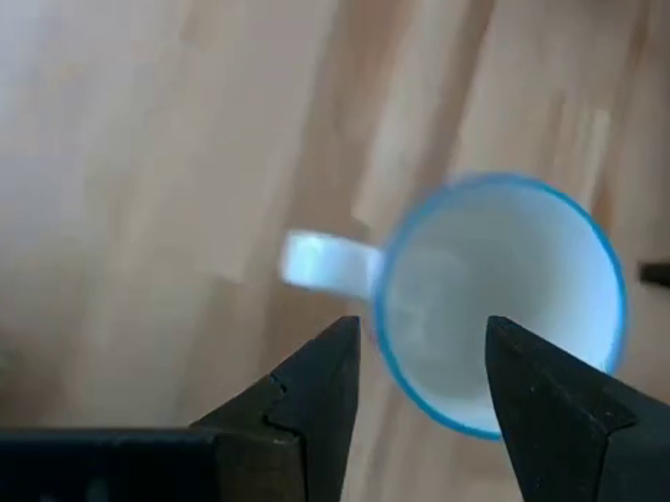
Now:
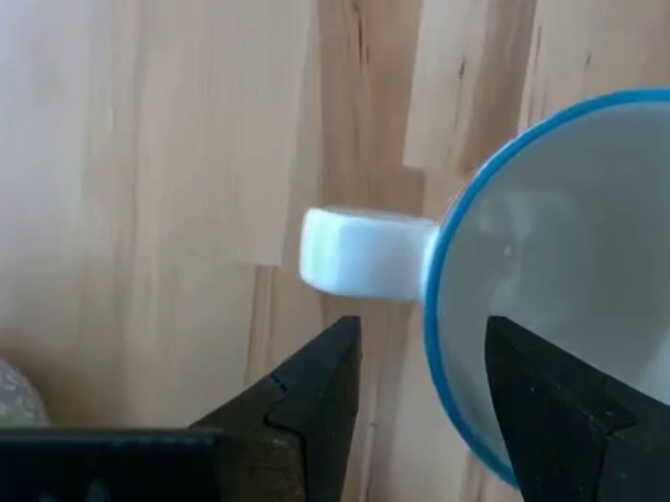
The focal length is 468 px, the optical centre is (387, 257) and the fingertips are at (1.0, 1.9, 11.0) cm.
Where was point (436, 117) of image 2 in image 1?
[383, 186]
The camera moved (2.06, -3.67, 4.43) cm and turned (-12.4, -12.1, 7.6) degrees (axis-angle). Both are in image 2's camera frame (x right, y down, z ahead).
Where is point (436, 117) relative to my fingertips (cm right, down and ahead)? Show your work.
Same point in image 1: (383, 186)
Lens distortion: small
With the camera's turn undone = (383, 186) rotated by (12.4, 12.1, -7.6) degrees = (469, 69)
Parallax in y = 69 - 117 = -48 px
Pixels from centre = 69 - 257 = -188 px
Depth = (focal length * move down - pixels from centre * move ahead) / parallax = (468 * (-3.67) - (-188) * 4.43) / (-48) = (-1717.56 - (-832.84)) / (-48) = -884.72 / (-48) = 18.4 cm
Right of the camera = (x - centre x) * depth / focal length = (436 - 387) * 18.4 / 468 = 1.9 cm
Down from the camera = (y - centre y) * depth / focal length = (117 - 257) * 18.4 / 468 = -5.5 cm
From the fingertips = (right, down, depth) - fingertips = (1.9, -5.5, 18.4) - (1.0, 1.9, 11.0) = (0.9, -7.4, 7.4) cm
Would closing now pinch that exact spot? no
